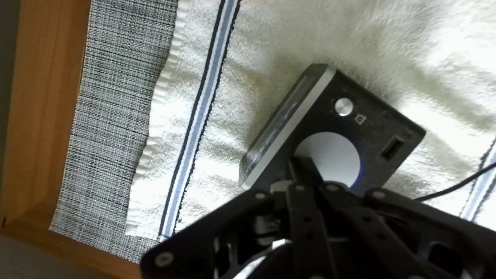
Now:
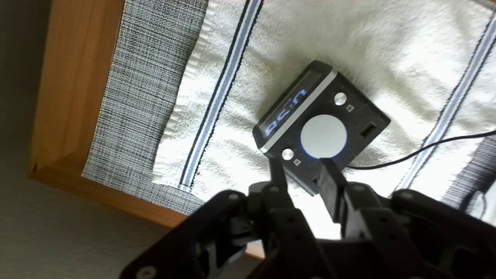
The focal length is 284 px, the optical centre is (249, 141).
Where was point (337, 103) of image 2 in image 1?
[340, 113]
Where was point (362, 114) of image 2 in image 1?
[381, 126]
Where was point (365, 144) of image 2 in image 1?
[391, 170]
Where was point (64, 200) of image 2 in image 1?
[34, 259]
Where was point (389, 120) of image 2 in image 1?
[423, 132]
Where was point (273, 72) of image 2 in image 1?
[259, 85]
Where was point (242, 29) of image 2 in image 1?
[218, 39]
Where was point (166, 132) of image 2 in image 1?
[138, 171]
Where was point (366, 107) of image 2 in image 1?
[385, 116]
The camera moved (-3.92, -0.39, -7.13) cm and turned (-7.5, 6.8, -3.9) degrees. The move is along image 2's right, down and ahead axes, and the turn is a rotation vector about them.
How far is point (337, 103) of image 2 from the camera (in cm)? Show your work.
Match in image 1: (340, 113)
Lens distortion: small
Without the rotation = (340, 113) rotated by (7.5, -6.8, 3.9) degrees = (308, 81)
Parallax in x = 308 - 337 = -29 px
Pixels from centre = 308 - 249 = 59 px
Depth = (focal length * move right - pixels from centre * move ahead) / parallax = (284 * (-3.92) - 59 * (-7.13)) / (-29) = (-1113.28 - (-420.67)) / (-29) = -692.61 / (-29) = 23.9 cm
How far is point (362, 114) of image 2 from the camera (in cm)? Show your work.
Match in image 1: (381, 126)
Lens distortion: small
Without the rotation = (381, 126) rotated by (7.5, -6.8, 3.9) degrees = (345, 97)
Parallax in x = 345 - 362 = -17 px
Pixels from centre = 345 - 249 = 96 px
Depth = (focal length * move right - pixels from centre * move ahead) / parallax = (284 * (-3.92) - 96 * (-7.13)) / (-17) = (-1113.28 - (-684.48)) / (-17) = -428.8 / (-17) = 25.2 cm
